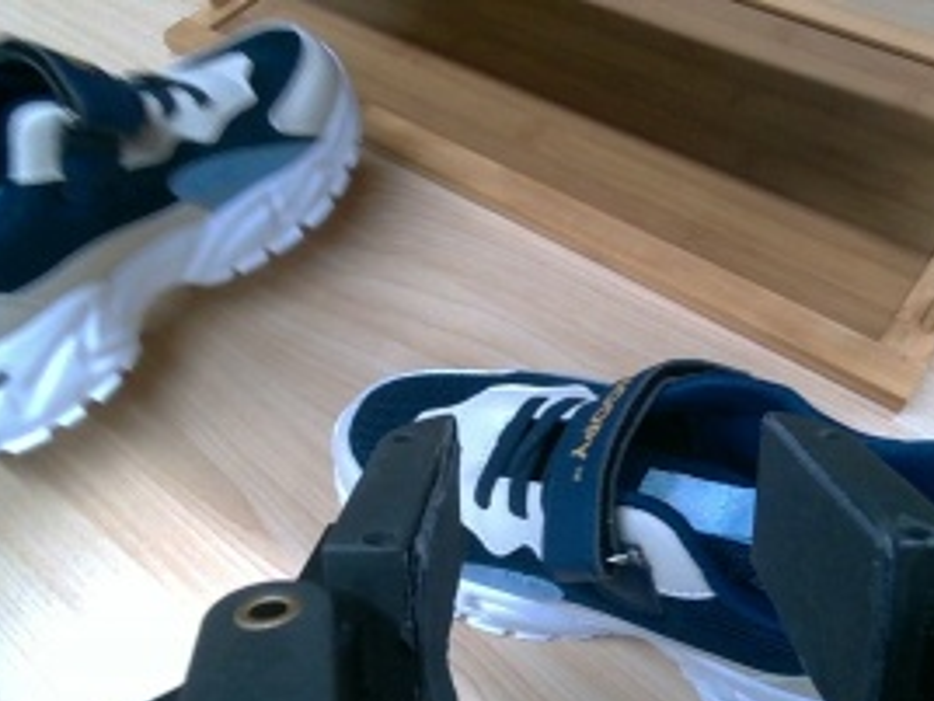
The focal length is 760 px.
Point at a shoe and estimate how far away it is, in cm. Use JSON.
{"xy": [71, 190], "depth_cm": 24.7}
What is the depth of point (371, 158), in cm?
40.1
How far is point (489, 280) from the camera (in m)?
0.352
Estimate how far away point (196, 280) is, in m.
0.304
